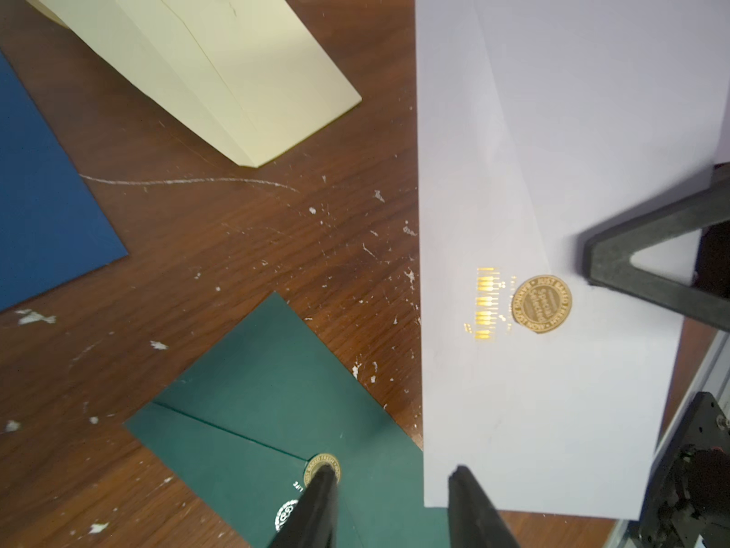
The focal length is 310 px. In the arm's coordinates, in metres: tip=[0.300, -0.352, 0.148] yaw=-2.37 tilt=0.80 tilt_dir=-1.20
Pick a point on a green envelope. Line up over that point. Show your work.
Green envelope: at (266, 404)
Spot straight below the gripper: (321, 423)
Offset right in the image ≈ -0.036 m
Offset up in the image ≈ 0.013 m
Image right, in the arm's axes = (cos(yaw), sin(yaw)) = (cos(-2.37), sin(-2.37)) = (-0.717, -0.697)
Image up, in the arm's axes = (-sin(yaw), cos(yaw)) = (0.697, -0.717)
Move = offset right × image right + offset up × image up = -0.036 × (-0.717, -0.697) + 0.013 × (0.697, -0.717) = (0.035, 0.016) m
New position = tip + move = (0.300, -0.352) + (0.035, 0.016) = (0.335, -0.336) m
Distance to move = √(0.035² + 0.016²) = 0.038 m
Lined up already (within 0.02 m)? 0.038 ≥ 0.02, so no
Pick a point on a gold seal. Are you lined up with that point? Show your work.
Gold seal: at (543, 297)
Spot straight below the gripper: (321, 423)
Offset right in the image ≈ 0.066 m
Offset up in the image ≈ 0.056 m
Image right, in the arm's axes = (cos(yaw), sin(yaw)) = (cos(-2.37), sin(-2.37)) = (-0.717, -0.697)
Image up, in the arm's axes = (-sin(yaw), cos(yaw)) = (0.697, -0.717)
Move = offset right × image right + offset up × image up = 0.066 × (-0.717, -0.697) + 0.056 × (0.697, -0.717) = (-0.008, -0.086) m
New position = tip + move = (0.300, -0.352) + (-0.008, -0.086) = (0.292, -0.438) m
Distance to move = √((-0.008)² + (-0.086)²) = 0.086 m
Lined up (within 0.02 m)? 0.086 ≥ 0.02, so no
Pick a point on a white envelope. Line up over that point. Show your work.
White envelope: at (570, 97)
Spot straight below the gripper: (321, 423)
Offset right in the image ≈ 0.050 m
Offset up in the image ≈ 0.112 m
Image right, in the arm's axes = (cos(yaw), sin(yaw)) = (cos(-2.37), sin(-2.37)) = (-0.717, -0.697)
Image up, in the arm's axes = (-sin(yaw), cos(yaw)) = (0.697, -0.717)
Move = offset right × image right + offset up × image up = 0.050 × (-0.717, -0.697) + 0.112 × (0.697, -0.717) = (0.042, -0.115) m
New position = tip + move = (0.300, -0.352) + (0.042, -0.115) = (0.342, -0.467) m
Distance to move = √(0.042² + (-0.115)²) = 0.122 m
Lined up already (within 0.02 m)? 0.122 ≥ 0.02, so no
